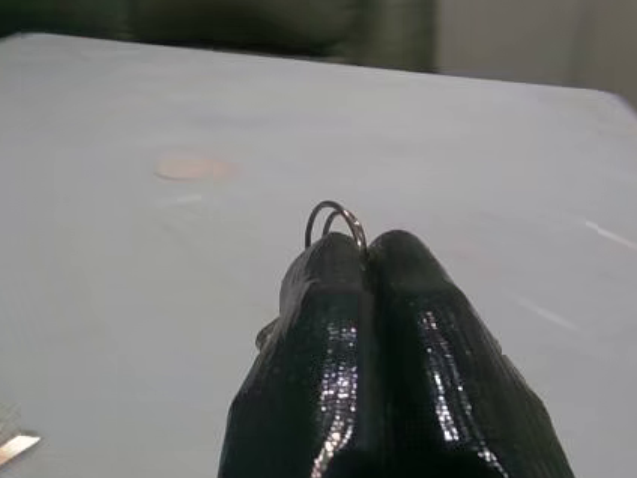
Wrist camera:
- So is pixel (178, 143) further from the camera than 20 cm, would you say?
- Yes
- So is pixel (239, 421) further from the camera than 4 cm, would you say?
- Yes
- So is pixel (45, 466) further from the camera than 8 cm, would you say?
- Yes
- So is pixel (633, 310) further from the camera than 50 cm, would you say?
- No
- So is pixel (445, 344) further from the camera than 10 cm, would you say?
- No
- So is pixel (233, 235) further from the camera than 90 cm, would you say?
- No
